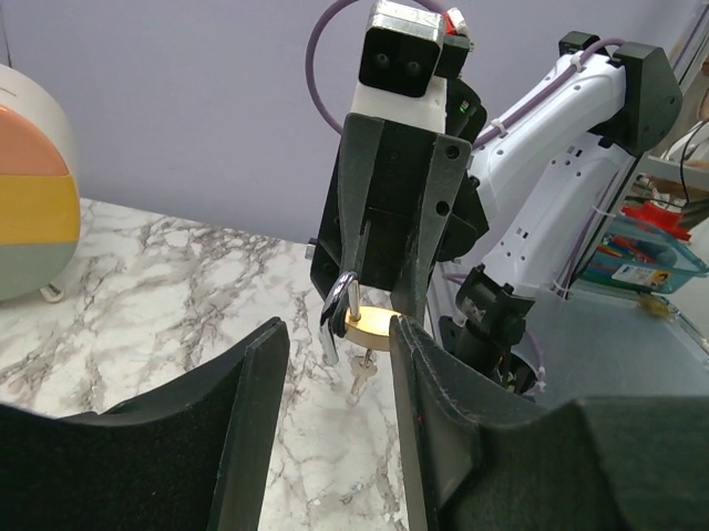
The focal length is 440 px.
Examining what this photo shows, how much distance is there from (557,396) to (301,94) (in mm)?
612

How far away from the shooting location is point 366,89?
9.95 inches

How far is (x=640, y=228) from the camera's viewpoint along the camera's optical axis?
3.796 feet

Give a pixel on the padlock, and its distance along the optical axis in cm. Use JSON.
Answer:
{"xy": [373, 328], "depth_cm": 19.0}

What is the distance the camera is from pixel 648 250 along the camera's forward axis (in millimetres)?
1091

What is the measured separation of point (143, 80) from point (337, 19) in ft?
1.099

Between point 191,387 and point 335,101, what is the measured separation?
0.713m

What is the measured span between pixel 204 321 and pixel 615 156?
1.712 ft

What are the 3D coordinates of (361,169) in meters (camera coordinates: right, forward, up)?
(0.002, 0.236, 0.055)

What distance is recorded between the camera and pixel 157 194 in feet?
2.669

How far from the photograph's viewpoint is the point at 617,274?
97.7cm

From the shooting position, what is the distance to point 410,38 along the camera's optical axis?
223 millimetres

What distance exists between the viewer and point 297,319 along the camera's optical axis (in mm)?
623

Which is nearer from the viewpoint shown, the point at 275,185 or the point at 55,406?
the point at 55,406

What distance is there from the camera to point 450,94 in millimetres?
304

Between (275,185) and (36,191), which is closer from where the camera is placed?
(36,191)

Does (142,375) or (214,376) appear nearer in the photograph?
(214,376)

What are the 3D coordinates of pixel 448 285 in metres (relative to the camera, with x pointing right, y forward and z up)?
(0.163, 0.792, -0.026)
